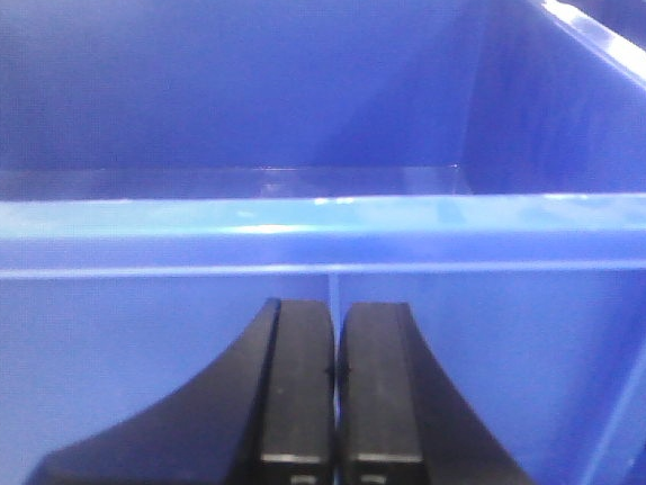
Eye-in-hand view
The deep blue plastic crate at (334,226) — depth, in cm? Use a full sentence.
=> In this image, the depth of the deep blue plastic crate at (334,226) is roughly 14 cm.
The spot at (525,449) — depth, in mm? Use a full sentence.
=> The spot at (525,449) has a depth from the camera of 229 mm.
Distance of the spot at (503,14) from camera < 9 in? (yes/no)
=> No
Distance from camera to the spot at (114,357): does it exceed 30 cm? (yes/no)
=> No
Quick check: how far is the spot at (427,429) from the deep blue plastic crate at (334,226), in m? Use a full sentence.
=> The real-world distance between the spot at (427,429) and the deep blue plastic crate at (334,226) is approximately 0.07 m.
